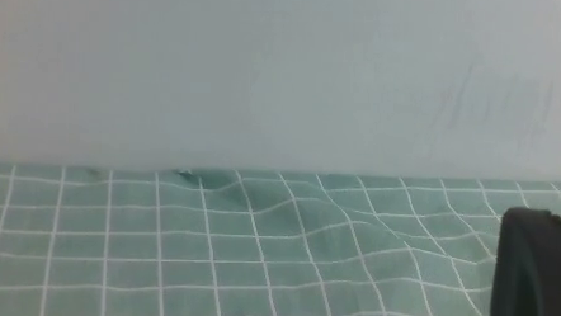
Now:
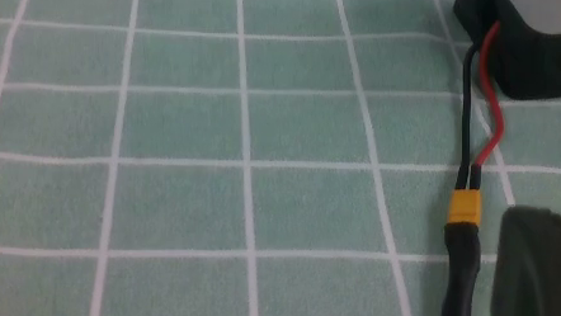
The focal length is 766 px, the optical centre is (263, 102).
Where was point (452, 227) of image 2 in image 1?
out of view
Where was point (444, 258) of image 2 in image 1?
out of view
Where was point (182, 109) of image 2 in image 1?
out of view
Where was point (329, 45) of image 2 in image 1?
out of view
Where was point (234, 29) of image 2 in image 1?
out of view
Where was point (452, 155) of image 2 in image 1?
out of view
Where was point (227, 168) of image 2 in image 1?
out of view
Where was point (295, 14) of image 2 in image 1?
out of view
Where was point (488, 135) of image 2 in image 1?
out of view
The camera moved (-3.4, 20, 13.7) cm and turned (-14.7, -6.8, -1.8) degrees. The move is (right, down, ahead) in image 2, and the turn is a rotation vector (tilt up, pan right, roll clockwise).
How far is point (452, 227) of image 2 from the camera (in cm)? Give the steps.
In image 1: out of view, so can't triangulate
Estimated depth ≈ 26.0 cm
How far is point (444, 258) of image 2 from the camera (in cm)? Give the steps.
In image 1: out of view, so can't triangulate
Estimated depth ≈ 25.6 cm
